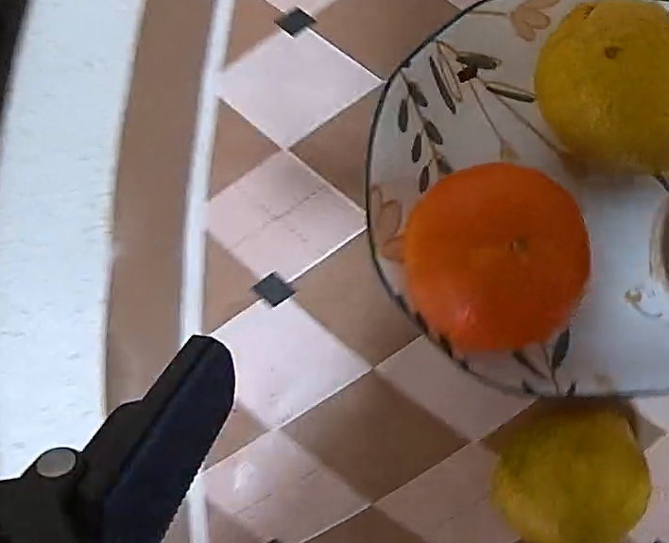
From this vantage point, how far off is the point at x=175, y=492? Tell me briefly.
Answer:
9.4 cm, roughly.
Camera-to-point at x=335, y=125 range? Tell me briefly.
Answer:
About 23.9 cm.
How far back from the lens is the point at x=44, y=333? Tell me briefly.
Answer:
Roughly 26.6 cm.
Does the camera see the point at x=659, y=40 from a shorter distance than the point at x=611, y=272?
Answer:
Yes.
What is the depth value of the point at x=112, y=197? Answer in a sentence.
Answer:
It's 25.9 cm away.
